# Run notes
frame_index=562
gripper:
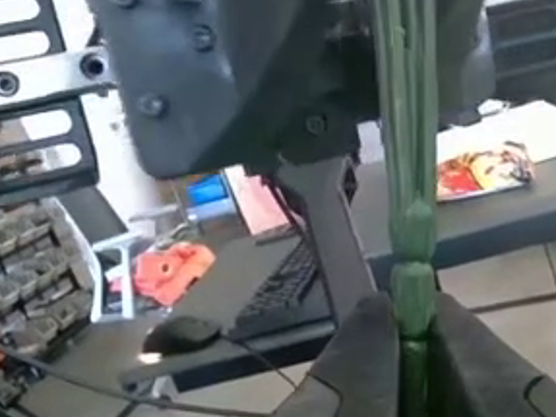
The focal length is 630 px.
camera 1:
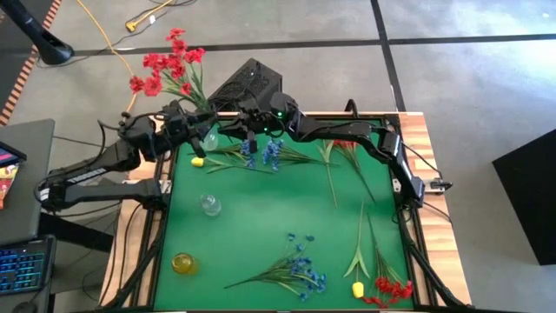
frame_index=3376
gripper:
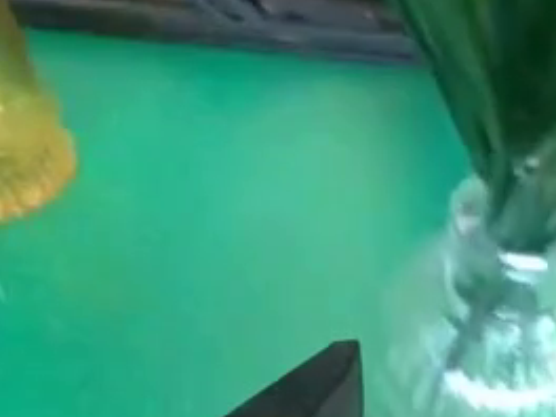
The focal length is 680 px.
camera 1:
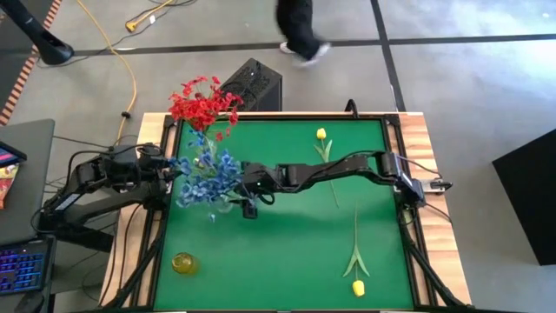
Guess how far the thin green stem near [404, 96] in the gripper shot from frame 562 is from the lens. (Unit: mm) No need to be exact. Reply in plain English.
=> It's 96 mm away.
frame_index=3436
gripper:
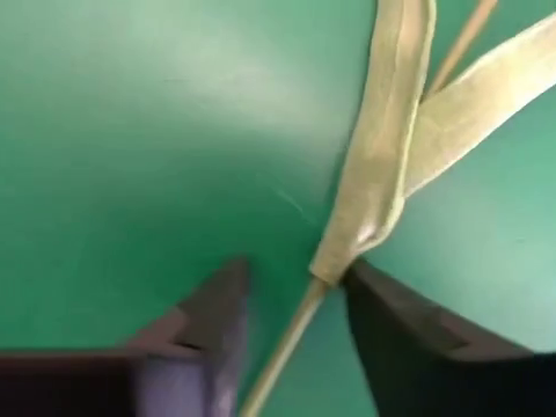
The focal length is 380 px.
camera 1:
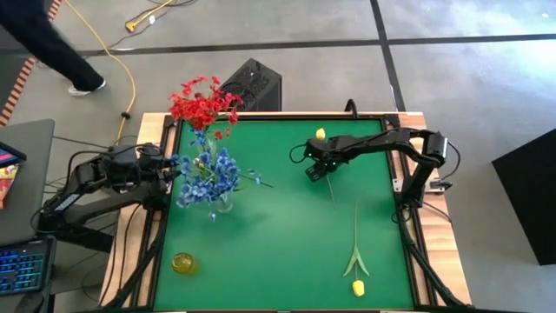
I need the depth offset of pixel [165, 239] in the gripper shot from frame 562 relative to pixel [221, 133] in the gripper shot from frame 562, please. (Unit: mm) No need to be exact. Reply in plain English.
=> About 2829 mm further away.
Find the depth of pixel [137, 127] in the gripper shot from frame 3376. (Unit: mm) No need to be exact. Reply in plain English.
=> Estimated at 353 mm.
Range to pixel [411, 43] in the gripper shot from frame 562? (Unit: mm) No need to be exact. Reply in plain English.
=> Maybe 95 mm.
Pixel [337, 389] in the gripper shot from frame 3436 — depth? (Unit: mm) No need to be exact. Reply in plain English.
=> Roughly 115 mm.
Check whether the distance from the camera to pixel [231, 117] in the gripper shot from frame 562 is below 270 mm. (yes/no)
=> yes
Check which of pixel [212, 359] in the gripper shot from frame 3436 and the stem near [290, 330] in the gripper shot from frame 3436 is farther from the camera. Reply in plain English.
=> The stem near [290, 330] in the gripper shot from frame 3436 sits farther back.
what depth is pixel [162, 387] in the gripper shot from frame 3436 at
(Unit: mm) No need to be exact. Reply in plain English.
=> Pixel [162, 387] in the gripper shot from frame 3436 sits about 41 mm away.
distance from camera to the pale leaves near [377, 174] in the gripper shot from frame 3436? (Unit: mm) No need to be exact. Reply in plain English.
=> That's 95 mm.
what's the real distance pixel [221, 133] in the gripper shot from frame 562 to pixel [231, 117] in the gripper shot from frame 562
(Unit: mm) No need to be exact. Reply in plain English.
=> Roughly 5 mm.
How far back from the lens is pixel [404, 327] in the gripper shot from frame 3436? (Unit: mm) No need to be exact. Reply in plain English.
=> Maybe 68 mm.
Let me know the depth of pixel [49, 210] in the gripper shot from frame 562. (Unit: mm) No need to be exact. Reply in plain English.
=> Roughly 4316 mm.
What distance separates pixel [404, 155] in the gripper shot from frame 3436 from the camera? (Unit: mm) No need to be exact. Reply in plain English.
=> It's 94 mm away.
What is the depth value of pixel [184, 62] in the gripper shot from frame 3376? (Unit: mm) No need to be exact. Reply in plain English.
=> It's about 381 mm away.
